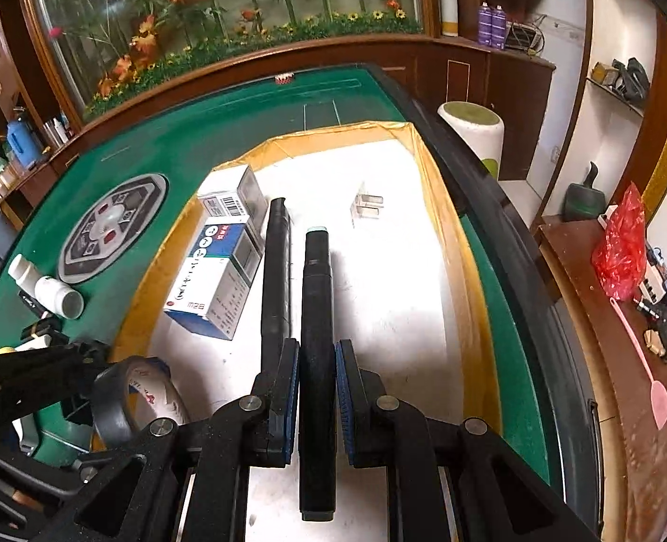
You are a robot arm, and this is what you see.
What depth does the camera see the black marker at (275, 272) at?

17.8cm

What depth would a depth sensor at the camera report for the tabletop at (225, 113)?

42.9cm

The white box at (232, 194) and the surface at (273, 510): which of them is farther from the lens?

the white box at (232, 194)

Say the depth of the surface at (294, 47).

91.2cm

